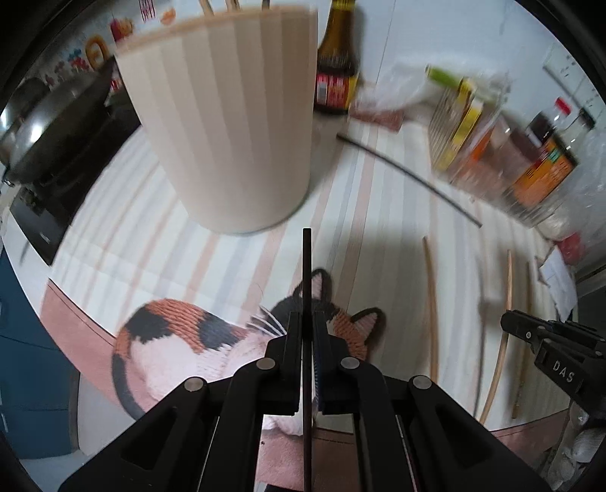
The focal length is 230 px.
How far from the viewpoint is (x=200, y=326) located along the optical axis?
0.200 meters

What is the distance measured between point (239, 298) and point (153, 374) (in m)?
0.126

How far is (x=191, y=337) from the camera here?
7.70 inches

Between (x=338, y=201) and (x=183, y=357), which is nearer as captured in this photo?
(x=183, y=357)

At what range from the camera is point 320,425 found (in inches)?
6.62

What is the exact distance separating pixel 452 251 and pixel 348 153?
19.1 cm

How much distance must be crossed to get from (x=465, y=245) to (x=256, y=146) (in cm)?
26.7

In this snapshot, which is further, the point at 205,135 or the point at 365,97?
the point at 365,97

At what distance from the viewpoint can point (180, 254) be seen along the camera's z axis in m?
0.229

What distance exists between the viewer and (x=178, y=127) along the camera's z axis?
11.4 cm

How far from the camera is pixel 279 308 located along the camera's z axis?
21.1 centimetres

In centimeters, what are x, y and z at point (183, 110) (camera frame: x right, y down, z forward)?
(-7.1, -8.6, 10.2)

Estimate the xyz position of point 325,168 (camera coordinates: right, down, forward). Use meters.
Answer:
(0.026, -0.114, 0.282)

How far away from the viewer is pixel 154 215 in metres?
0.247

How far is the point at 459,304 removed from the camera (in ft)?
0.709

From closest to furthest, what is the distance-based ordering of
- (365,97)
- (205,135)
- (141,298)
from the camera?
(205,135) → (141,298) → (365,97)

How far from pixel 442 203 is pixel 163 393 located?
15.84 inches
